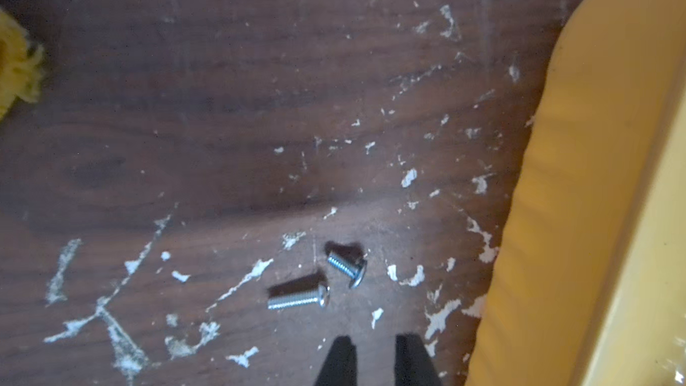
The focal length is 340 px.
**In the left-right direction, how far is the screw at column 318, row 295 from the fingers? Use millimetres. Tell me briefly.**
Maybe 21 mm to the left.

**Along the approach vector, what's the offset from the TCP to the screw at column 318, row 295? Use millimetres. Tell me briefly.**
37 mm or so.

